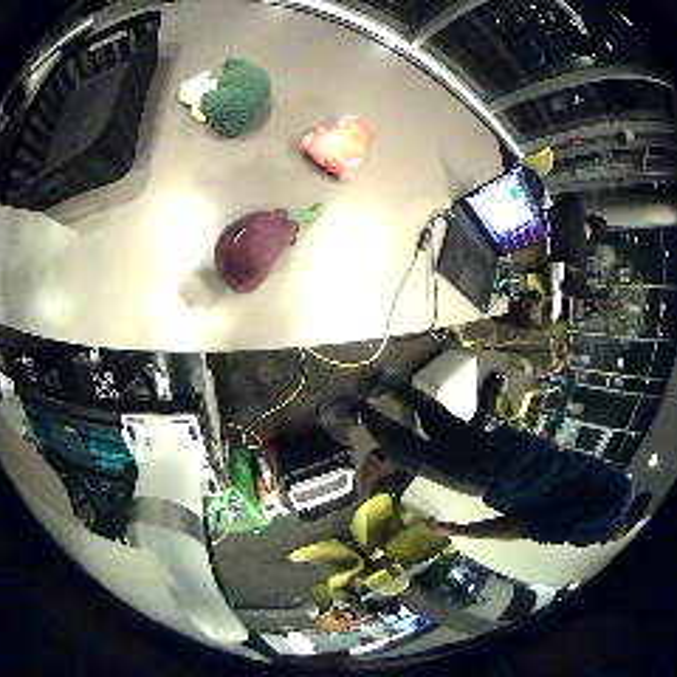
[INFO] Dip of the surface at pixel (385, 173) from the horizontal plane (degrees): 0
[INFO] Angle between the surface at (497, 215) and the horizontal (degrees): 70
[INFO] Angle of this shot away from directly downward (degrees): 31
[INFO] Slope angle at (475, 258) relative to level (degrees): 1
